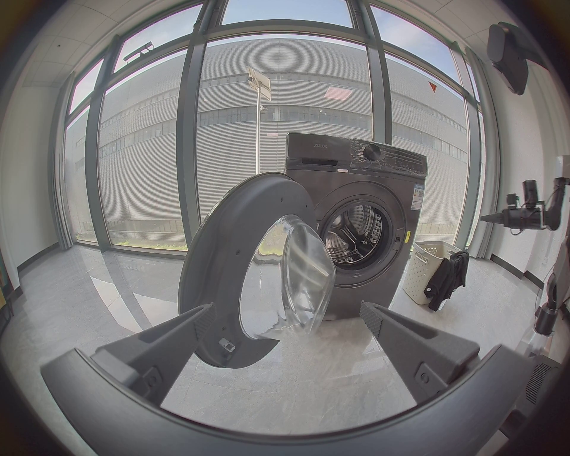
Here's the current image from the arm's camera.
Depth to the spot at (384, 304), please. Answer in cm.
approximately 69.9 cm
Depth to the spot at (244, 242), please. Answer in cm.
approximately 21.4 cm
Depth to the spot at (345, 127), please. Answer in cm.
approximately 99.2 cm
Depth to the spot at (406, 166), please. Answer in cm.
approximately 47.3 cm
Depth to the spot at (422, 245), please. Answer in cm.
approximately 85.4 cm
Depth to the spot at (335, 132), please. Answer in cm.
approximately 100.6 cm
